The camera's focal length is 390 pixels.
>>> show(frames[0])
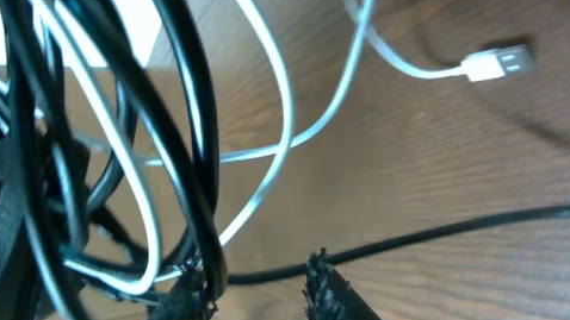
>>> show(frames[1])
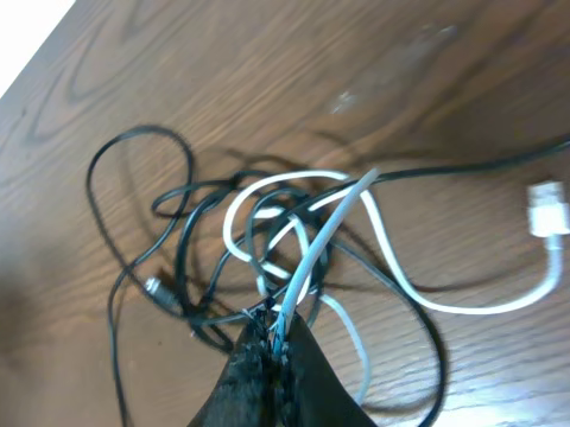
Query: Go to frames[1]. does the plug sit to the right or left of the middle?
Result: right
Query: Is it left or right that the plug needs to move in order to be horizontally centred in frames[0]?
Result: left
